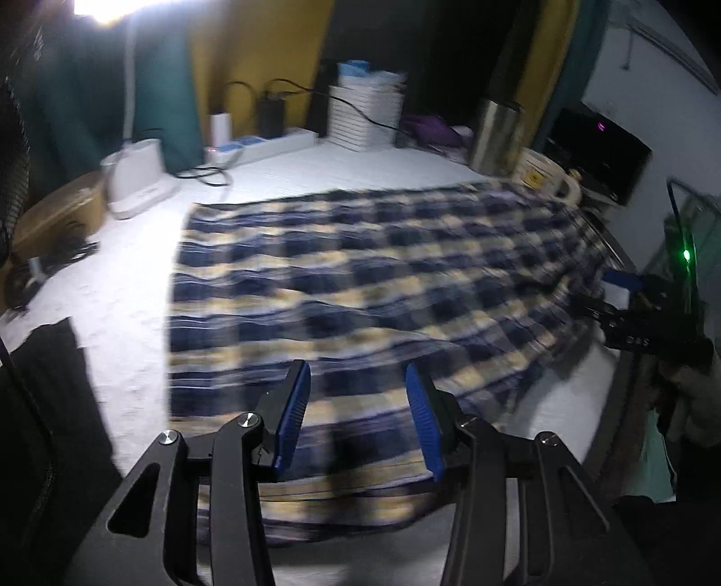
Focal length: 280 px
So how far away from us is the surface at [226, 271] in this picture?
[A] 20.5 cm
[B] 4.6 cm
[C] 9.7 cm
A
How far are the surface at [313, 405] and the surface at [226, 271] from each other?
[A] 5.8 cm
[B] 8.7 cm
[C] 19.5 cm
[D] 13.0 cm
D
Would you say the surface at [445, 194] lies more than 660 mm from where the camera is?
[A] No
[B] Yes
A
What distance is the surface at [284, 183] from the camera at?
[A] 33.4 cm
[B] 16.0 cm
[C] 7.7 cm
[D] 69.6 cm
A
